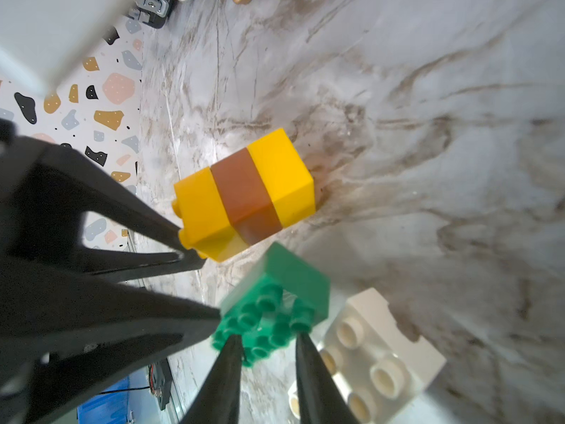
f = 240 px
**How much reach is still needed along the approach axis to get level with the green brick?**
0.006 m

**The green brick, left or right of the fingertips, and how much?**
right: 0.002 m

**Find how much the green brick is above or below the end effector axis, per the wrist camera.**
up: 0.015 m

